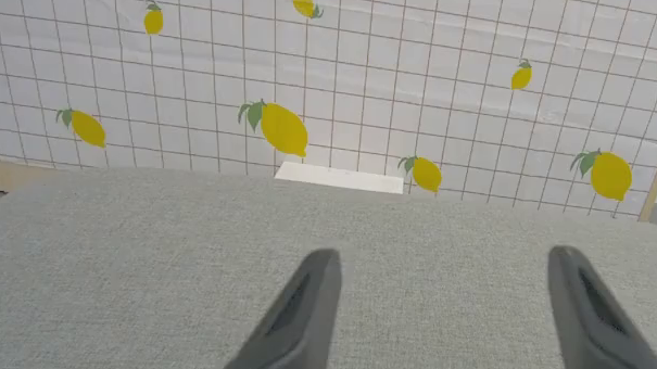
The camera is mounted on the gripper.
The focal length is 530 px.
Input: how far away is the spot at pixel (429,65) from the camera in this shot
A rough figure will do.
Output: 0.89 m
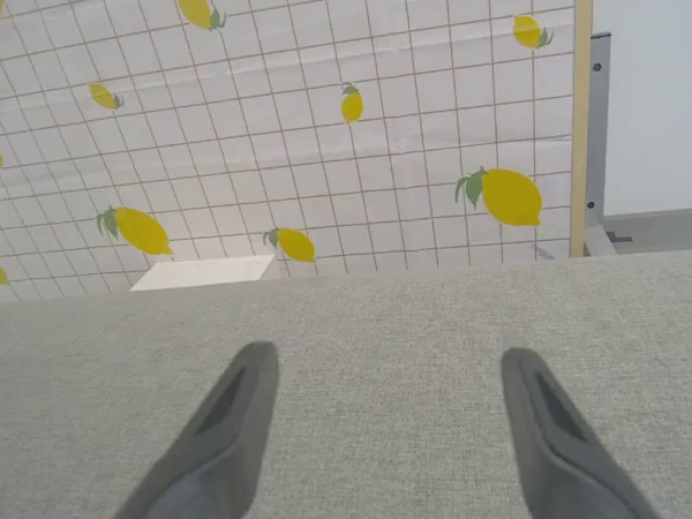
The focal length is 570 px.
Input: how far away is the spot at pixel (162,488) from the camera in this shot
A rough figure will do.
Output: 0.07 m
